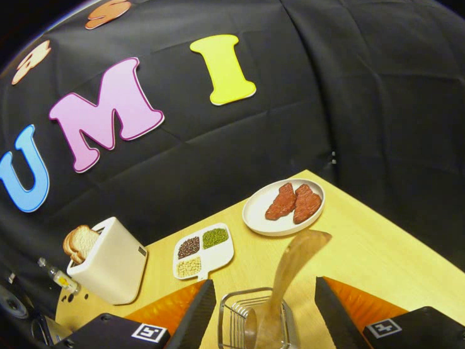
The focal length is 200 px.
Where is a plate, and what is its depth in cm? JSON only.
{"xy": [261, 218], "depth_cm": 45.6}
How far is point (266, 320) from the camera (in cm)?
16.4
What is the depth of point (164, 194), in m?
0.590
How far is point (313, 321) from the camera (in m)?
0.218
